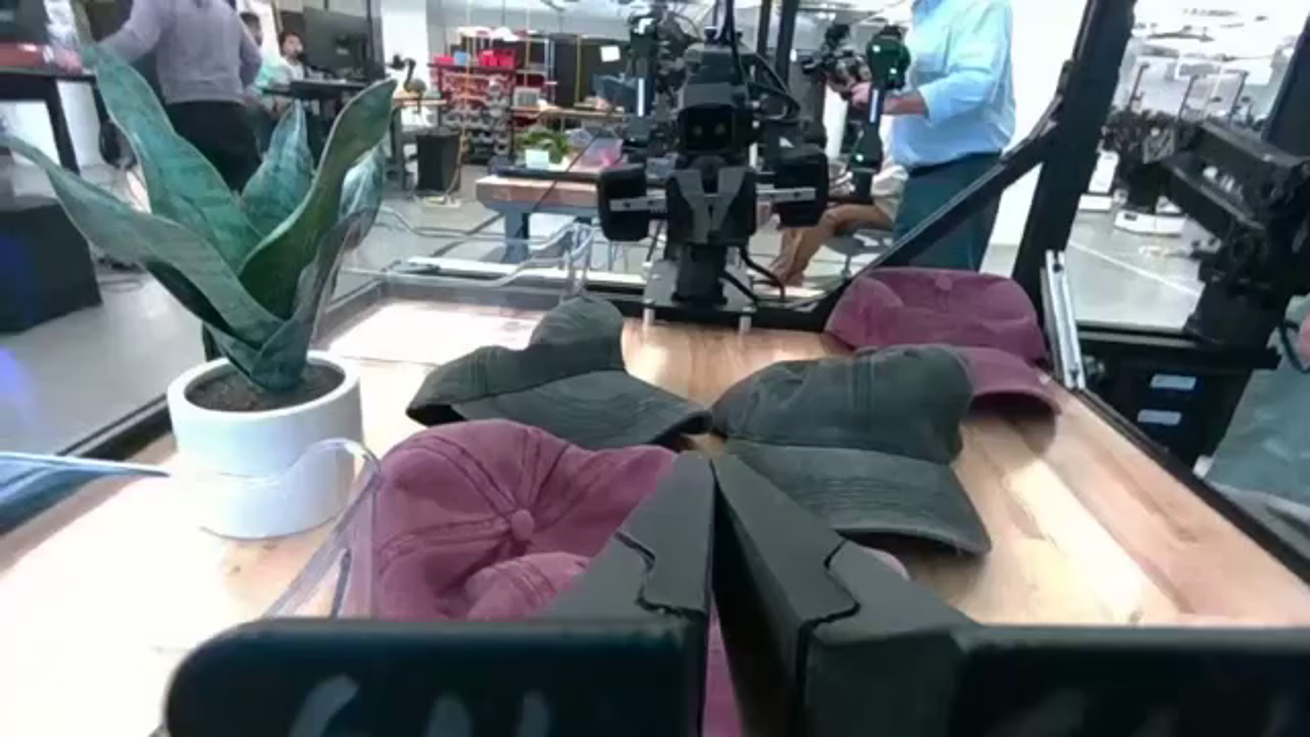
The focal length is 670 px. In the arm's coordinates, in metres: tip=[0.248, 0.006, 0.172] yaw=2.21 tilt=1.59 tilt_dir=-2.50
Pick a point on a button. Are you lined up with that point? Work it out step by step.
Button: at (520, 521)
Where the gripper would land if lowered straight down: below the image
Gap right in the image ≈ -0.075 m
Gap up in the image ≈ 0.203 m
Image right, in the arm's axes = (cos(yaw), sin(yaw)) = (cos(2.21), sin(2.21)) = (-0.597, 0.803)
Image up, in the arm's axes = (-sin(yaw), cos(yaw)) = (-0.803, -0.597)
Move = gap right · image right + gap up · image up = -0.075 · (-0.597, 0.803) + 0.203 · (-0.803, -0.597) = (-0.118, -0.181) m
Goal = tip + move = (0.248, 0.006) + (-0.118, -0.181) = (0.130, -0.175) m
Length of the move = √((-0.118)² + (-0.181)²) = 0.216 m
Lined up (within 0.02 m)? 0.216 ≥ 0.02, so no
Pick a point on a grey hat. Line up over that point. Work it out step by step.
Grey hat: at (840, 426)
Where the gripper would land if lowered straight down: below the image
Gap right in the image ≈ 0.120 m
Gap up in the image ≈ 0.324 m
Image right, in the arm's axes = (cos(yaw), sin(yaw)) = (cos(2.21), sin(2.21)) = (-0.597, 0.803)
Image up, in the arm's axes = (-sin(yaw), cos(yaw)) = (-0.803, -0.597)
Move = gap right · image right + gap up · image up = 0.120 · (-0.597, 0.803) + 0.324 · (-0.803, -0.597) = (-0.332, -0.097) m
Goal = tip + move = (0.248, 0.006) + (-0.332, -0.097) = (-0.084, -0.091) m
Length of the move = √((-0.332)² + (-0.097)²) = 0.346 m
Lined up before the move (within 0.02 m)? 0.346 ≥ 0.02, so no
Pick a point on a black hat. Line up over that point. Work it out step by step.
Black hat: at (557, 385)
Where the gripper would land if lowered straight down: below the image
Gap right in the image ≈ -0.076 m
Gap up in the image ≈ 0.330 m
Image right, in the arm's axes = (cos(yaw), sin(yaw)) = (cos(2.21), sin(2.21)) = (-0.597, 0.803)
Image up, in the arm's axes = (-sin(yaw), cos(yaw)) = (-0.803, -0.597)
Move = gap right · image right + gap up · image up = -0.076 · (-0.597, 0.803) + 0.330 · (-0.803, -0.597) = (-0.220, -0.258) m
Goal = tip + move = (0.248, 0.006) + (-0.220, -0.258) = (0.028, -0.252) m
Length of the move = √((-0.220)² + (-0.258)²) = 0.339 m
Lined up before the move (within 0.02 m)? 0.339 ≥ 0.02, so no
